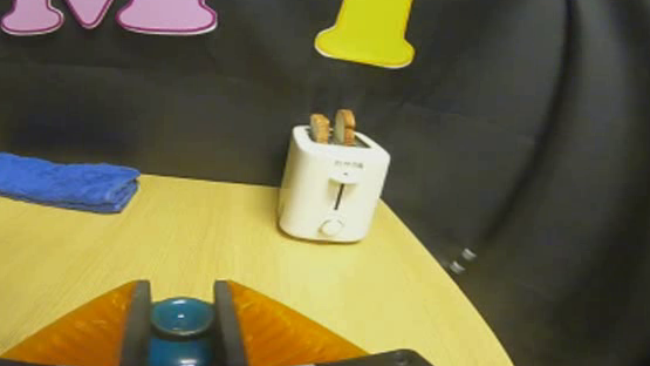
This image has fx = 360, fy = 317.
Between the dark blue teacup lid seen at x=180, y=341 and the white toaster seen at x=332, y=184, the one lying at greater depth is the white toaster.
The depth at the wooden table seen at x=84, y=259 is 31.6 centimetres.
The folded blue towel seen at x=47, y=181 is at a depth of 44.5 centimetres.
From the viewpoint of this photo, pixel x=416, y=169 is 69.5 centimetres away.
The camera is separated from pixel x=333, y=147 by 45.3 centimetres.
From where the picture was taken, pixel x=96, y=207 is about 42.5 centimetres away.
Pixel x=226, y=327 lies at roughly 10.5 centimetres from the camera.
